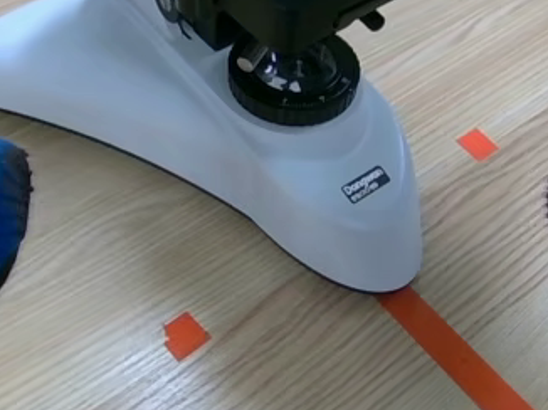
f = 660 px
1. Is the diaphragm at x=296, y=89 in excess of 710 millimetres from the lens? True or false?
False
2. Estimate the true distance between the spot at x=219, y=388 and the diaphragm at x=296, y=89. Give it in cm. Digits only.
14.5
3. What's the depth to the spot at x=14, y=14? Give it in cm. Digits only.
37.7
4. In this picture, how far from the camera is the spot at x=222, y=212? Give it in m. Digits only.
0.371
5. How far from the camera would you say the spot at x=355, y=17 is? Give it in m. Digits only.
0.213
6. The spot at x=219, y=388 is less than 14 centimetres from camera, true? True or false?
False
